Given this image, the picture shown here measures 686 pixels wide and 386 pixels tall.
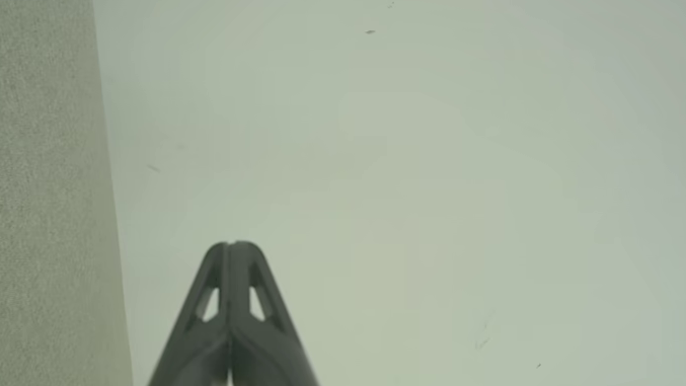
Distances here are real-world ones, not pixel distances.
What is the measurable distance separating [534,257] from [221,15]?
469mm

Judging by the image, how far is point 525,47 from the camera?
0.55 meters

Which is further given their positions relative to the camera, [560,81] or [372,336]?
[372,336]

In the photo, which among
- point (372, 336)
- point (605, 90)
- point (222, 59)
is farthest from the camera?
point (372, 336)

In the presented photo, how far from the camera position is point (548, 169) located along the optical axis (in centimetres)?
61.3

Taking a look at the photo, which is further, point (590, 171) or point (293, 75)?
point (590, 171)

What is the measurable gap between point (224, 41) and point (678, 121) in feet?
1.58

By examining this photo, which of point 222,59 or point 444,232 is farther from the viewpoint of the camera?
point 444,232

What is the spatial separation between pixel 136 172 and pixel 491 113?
405 mm

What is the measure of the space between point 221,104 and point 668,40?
44.9cm

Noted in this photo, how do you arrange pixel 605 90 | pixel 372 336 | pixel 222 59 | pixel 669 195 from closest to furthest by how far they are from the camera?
pixel 222 59, pixel 605 90, pixel 669 195, pixel 372 336

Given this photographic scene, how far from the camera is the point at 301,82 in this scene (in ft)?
1.77

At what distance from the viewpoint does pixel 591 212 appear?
25.30 inches

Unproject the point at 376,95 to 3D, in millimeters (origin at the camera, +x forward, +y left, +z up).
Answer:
(557, -32, 104)

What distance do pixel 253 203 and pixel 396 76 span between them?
21.8 centimetres

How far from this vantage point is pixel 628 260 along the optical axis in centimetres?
67.9

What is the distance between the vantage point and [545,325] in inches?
28.29

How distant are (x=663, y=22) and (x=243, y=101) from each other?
417mm

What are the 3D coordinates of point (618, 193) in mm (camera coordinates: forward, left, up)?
(634, -301, -1)

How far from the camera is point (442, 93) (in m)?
0.56

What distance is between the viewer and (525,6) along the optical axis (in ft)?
1.73

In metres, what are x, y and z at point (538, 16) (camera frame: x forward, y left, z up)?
(0.533, -0.183, 0.170)

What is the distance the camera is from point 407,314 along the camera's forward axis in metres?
0.70
